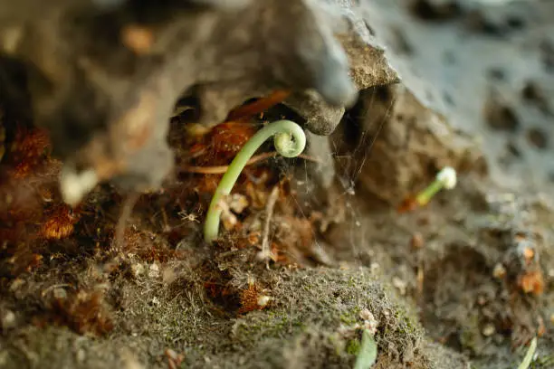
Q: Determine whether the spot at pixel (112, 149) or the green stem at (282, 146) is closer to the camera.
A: The spot at pixel (112, 149) sits closer.
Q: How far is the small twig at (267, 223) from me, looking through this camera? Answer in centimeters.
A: I'd estimate 14.9 cm.
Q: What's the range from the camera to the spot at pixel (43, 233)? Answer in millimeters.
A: Approximately 130 mm.
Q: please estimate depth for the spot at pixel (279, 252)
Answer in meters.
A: 0.149 m or so.
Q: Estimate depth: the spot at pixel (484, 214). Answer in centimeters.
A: Estimated at 17.8 cm.
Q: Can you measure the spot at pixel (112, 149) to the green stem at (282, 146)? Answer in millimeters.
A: 38 mm or so.
